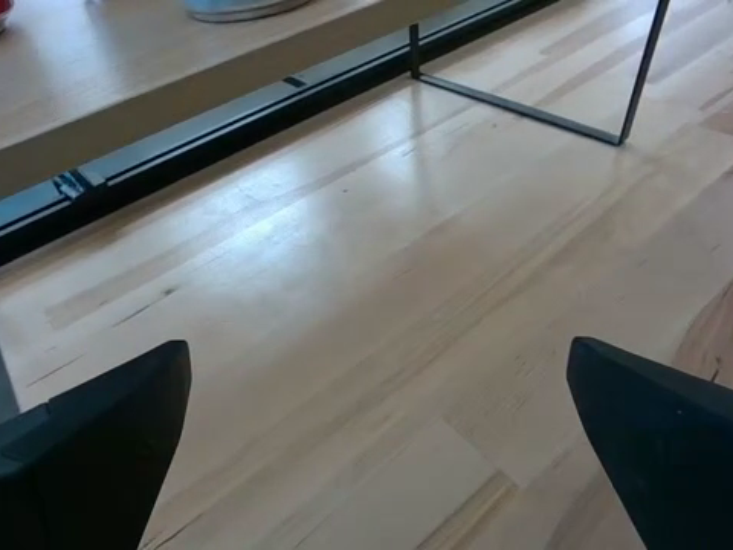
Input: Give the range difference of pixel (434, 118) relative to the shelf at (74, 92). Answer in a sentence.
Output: Pixel (434, 118) is 27 cm farther back.
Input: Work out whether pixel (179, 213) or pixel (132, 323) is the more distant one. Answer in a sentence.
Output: Pixel (179, 213) is farther.
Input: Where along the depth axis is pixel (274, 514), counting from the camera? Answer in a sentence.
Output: Pixel (274, 514) sits about 19 cm away.
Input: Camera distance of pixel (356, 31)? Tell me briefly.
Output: About 17 cm from the camera.
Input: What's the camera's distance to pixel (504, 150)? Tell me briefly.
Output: Estimated at 36 cm.
